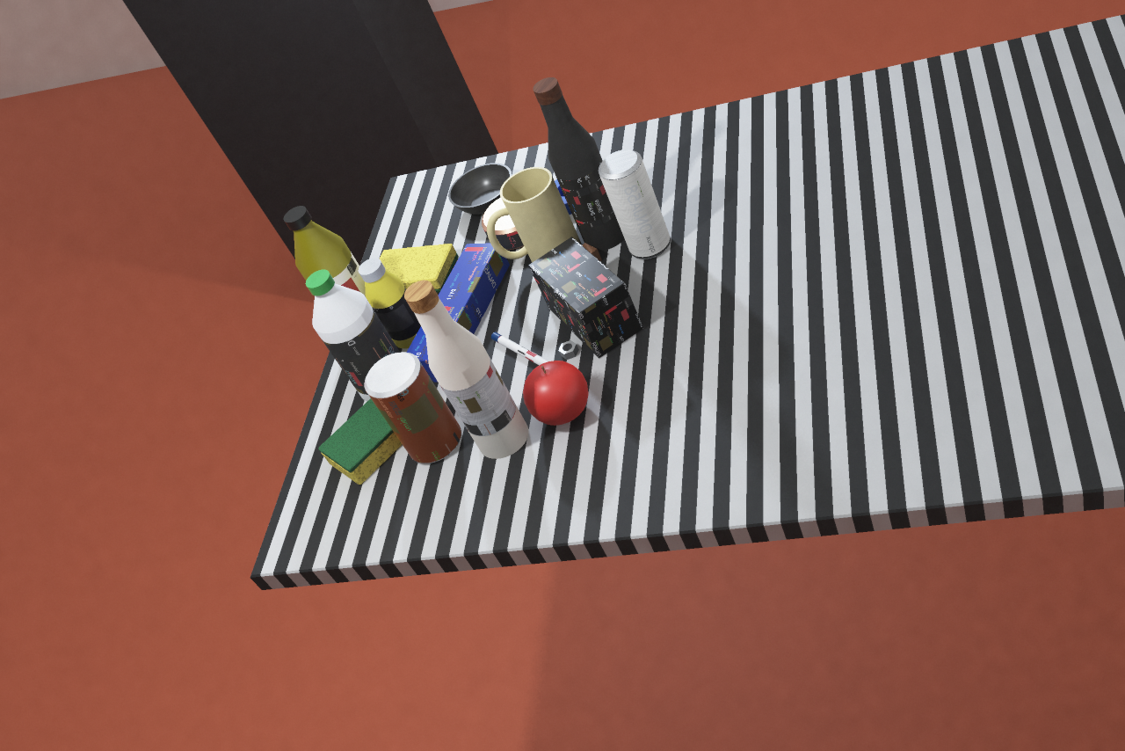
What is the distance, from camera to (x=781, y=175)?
1.44 m

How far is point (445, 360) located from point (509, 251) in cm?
38.8

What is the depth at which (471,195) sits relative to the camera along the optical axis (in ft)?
5.34

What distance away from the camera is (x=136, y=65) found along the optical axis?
4647mm

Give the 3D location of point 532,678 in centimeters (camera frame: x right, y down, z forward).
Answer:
(-5.5, 54.9, 208.0)

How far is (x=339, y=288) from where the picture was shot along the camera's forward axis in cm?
132.0

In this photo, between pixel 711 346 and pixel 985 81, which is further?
pixel 985 81

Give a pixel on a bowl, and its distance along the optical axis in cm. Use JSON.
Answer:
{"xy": [479, 187], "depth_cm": 163.3}

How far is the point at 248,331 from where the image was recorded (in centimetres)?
313.7

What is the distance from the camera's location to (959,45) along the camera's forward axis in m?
2.93

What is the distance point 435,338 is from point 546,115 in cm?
33.8

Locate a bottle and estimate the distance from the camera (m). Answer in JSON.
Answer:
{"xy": [468, 376], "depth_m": 1.180}

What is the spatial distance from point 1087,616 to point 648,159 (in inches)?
39.84

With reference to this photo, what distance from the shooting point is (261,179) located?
2798 mm

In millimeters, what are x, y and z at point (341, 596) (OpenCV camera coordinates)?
(-456, 456, 2369)

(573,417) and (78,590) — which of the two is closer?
(573,417)

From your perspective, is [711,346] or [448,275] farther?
[448,275]

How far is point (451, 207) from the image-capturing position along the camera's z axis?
164.0 centimetres

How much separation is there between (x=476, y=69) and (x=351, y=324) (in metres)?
2.56
